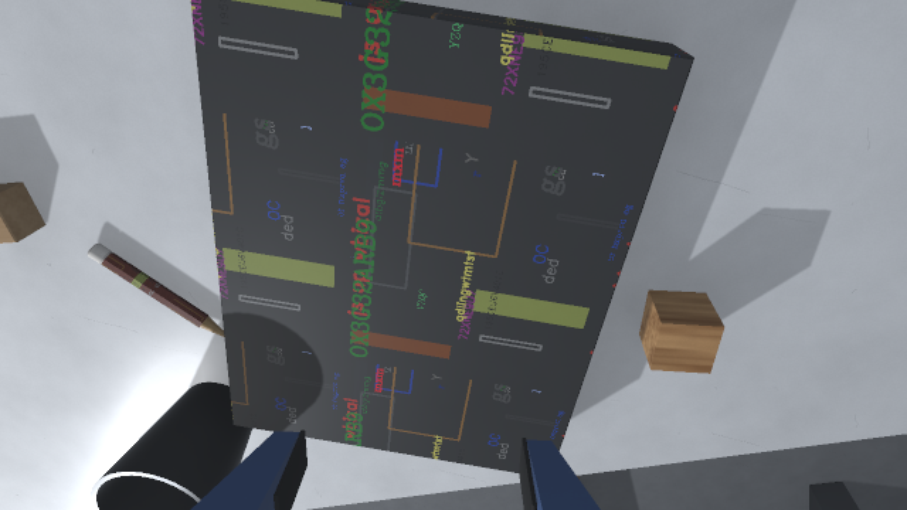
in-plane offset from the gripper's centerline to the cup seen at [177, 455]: Left: 140 millimetres, down: 97 millimetres
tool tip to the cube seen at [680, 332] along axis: 108 millimetres
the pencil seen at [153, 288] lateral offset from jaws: Left: 162 millimetres
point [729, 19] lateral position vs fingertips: Right: 123 millimetres
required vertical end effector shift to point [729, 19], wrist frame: Up: 121 millimetres
